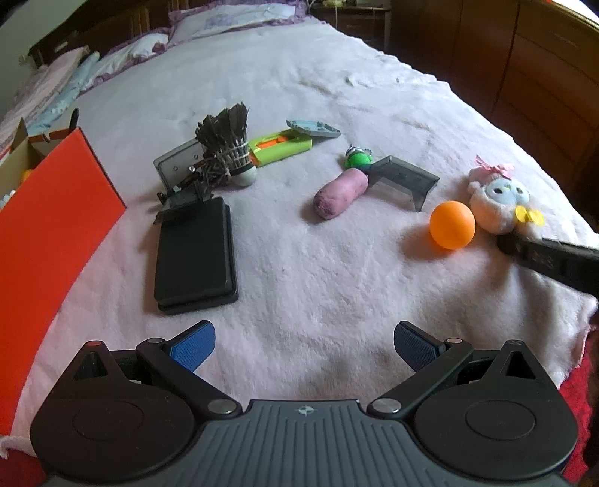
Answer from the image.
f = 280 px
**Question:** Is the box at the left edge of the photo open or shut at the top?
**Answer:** Open

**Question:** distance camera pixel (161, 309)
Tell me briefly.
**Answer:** 18.9 centimeters, roughly.

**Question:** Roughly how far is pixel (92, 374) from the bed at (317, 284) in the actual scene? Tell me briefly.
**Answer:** Straight line: 16.2 centimeters.

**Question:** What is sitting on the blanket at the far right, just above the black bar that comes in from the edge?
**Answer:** A small plush toy

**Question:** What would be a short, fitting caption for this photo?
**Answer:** Gripper over assorted items on a bed

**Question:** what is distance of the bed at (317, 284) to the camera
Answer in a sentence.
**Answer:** It's 20.7 centimeters away.

